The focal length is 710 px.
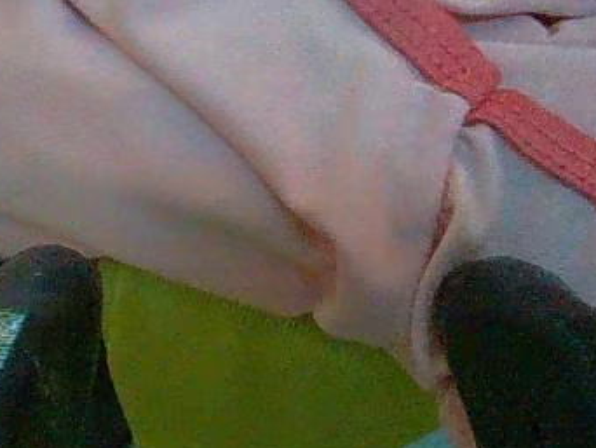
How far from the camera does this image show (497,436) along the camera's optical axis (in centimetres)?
8.7

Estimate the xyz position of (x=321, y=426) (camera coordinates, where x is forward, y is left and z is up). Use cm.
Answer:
(14.9, -0.5, -4.3)

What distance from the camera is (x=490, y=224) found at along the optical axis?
0.105 meters

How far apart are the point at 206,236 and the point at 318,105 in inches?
1.20

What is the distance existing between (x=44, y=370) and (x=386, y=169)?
58 millimetres

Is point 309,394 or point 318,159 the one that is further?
point 309,394

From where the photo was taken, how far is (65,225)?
0.131m

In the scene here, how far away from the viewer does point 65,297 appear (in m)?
0.082

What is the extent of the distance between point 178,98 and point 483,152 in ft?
0.161

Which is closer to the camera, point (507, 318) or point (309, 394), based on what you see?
point (507, 318)

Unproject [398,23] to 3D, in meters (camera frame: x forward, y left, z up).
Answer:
(0.114, -0.016, 0.032)

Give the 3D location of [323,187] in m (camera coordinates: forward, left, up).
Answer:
(0.109, -0.004, 0.005)

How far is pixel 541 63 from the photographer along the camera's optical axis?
0.396ft

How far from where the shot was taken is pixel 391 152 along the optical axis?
106 millimetres

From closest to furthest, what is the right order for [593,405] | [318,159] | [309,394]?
[593,405] → [318,159] → [309,394]

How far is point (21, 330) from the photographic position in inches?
2.74

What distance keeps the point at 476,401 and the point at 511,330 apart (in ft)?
0.050

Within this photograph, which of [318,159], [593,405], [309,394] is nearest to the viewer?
[593,405]

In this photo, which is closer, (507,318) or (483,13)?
(507,318)

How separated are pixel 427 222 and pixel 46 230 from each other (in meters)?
0.076

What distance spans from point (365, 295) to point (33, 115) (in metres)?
0.068

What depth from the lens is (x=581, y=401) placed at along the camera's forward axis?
68 millimetres

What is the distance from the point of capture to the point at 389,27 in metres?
0.114
